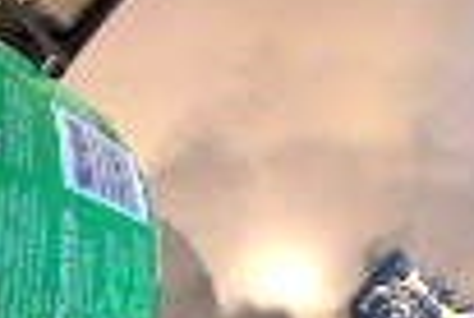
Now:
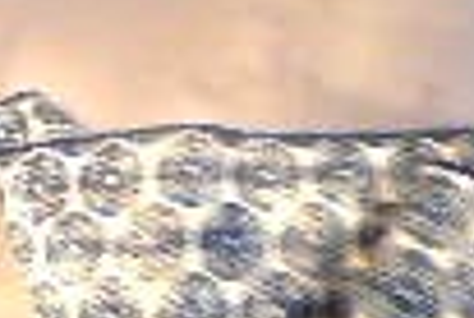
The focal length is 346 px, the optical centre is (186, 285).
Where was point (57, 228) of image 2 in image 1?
out of view
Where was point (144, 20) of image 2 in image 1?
[458, 140]
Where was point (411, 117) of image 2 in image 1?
out of view
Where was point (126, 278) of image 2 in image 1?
out of view
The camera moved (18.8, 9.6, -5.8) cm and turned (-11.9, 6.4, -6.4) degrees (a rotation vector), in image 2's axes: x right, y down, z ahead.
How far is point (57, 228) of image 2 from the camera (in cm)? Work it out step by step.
Match in image 1: out of view, so can't triangulate
Depth by eye: about 18.3 cm
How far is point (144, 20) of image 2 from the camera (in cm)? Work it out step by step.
Match in image 1: (458, 140)
Lens distortion: too large to triangulate
Depth by eye: about 22.1 cm
